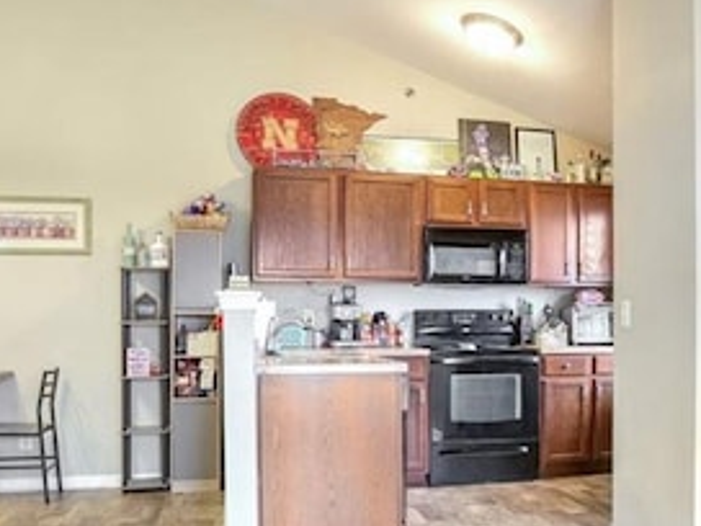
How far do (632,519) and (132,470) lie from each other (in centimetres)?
351

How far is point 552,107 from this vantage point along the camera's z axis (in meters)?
5.75

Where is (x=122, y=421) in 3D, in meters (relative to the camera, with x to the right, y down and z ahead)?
(-1.49, 1.09, 5.92)

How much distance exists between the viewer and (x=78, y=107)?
20.0 ft

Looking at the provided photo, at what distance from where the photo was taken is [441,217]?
5.73 m

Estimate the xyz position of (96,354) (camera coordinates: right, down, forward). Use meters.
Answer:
(-1.66, 0.64, 5.99)

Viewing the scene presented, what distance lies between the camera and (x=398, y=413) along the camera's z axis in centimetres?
362

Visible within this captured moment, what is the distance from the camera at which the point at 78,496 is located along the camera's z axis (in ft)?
18.6

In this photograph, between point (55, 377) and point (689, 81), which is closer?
point (689, 81)

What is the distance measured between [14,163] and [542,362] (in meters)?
3.76

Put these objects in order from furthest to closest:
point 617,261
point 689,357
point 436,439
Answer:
point 436,439 > point 617,261 > point 689,357

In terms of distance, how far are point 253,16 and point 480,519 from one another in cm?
384

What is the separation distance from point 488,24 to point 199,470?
3415 mm

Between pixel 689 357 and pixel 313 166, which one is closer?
pixel 689 357

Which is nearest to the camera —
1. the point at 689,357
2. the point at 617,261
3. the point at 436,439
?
the point at 689,357

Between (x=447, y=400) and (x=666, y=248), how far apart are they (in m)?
2.46

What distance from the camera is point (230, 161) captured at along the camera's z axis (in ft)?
20.0

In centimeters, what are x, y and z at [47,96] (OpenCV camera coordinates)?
(-194, -109, 609)

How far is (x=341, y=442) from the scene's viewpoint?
11.8ft

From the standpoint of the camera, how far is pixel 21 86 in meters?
6.09

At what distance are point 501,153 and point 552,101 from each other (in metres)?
0.64

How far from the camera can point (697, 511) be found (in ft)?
9.99
